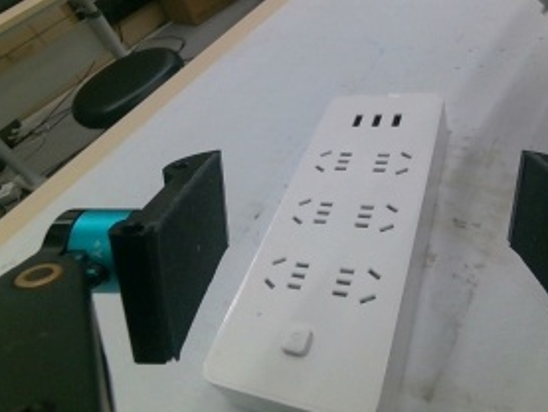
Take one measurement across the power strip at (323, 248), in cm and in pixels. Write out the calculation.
True size ≈ 8.8 cm
Edges: (266, 237), (421, 267)
Apparent size = √((421 - 266)² + (267 - 237)²) = 158 px
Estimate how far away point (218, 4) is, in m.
2.551
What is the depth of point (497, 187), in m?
0.267
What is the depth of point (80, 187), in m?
0.393
